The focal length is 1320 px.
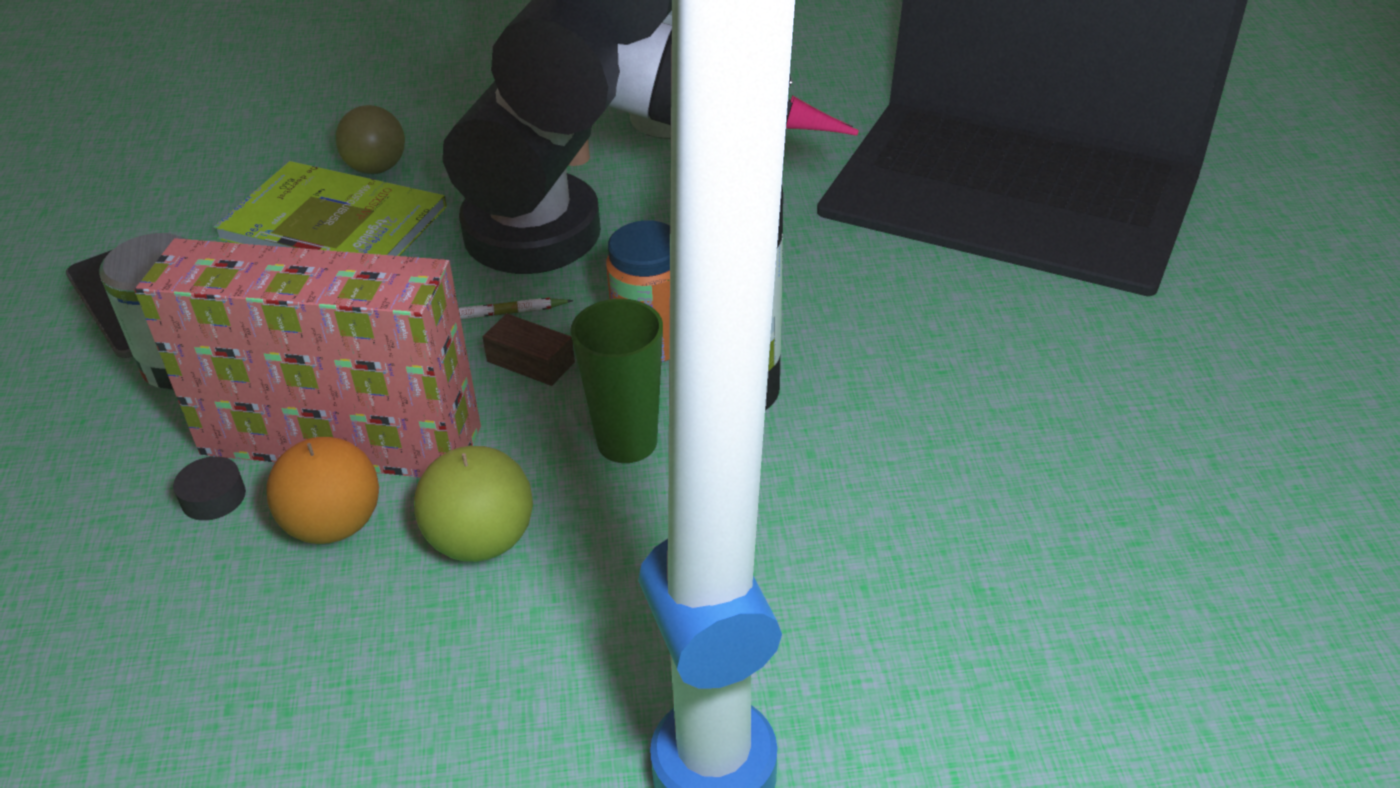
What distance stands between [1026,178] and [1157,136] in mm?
136

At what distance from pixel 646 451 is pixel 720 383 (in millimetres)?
446

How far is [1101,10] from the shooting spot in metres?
1.233

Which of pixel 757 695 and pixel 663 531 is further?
pixel 663 531

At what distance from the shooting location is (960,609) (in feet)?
2.928

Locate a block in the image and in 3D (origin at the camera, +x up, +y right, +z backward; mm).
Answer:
(529,349), at (36, -137, -1061)

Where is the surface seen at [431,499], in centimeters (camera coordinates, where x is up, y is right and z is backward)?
(-7.1, -18.2, -89.3)

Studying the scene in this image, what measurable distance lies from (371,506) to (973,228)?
595mm

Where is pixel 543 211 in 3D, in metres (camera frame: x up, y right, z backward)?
(0.162, -0.139, -1.174)

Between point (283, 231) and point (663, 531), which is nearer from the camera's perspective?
point (663, 531)

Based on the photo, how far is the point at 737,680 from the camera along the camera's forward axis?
0.691m

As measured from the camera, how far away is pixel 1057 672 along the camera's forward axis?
0.853 metres

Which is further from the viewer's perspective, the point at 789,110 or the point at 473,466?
the point at 789,110

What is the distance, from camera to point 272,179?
1.288m

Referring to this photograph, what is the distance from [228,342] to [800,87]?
2.359 ft

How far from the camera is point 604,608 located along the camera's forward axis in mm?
902

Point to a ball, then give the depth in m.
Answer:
(370,139), 1.269 m

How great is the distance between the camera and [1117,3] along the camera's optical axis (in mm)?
1224

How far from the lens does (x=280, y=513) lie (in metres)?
0.914
